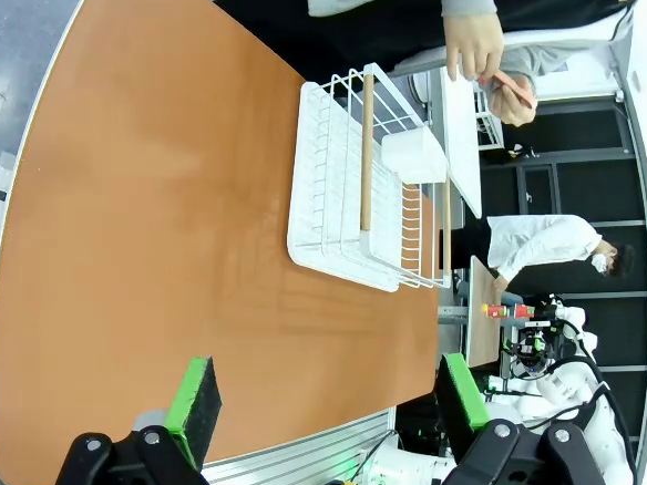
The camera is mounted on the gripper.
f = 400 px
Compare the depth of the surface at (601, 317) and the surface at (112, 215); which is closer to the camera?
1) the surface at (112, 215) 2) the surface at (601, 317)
1)

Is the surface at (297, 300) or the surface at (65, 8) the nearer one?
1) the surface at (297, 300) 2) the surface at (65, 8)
1)

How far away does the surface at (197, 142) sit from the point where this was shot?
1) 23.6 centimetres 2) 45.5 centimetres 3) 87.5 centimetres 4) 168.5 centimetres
2)

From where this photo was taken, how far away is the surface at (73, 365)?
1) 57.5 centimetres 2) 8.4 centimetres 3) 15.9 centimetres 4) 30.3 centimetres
4)

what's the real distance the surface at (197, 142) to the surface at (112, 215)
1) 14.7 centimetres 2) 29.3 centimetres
1)

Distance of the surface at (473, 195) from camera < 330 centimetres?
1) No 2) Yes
2)

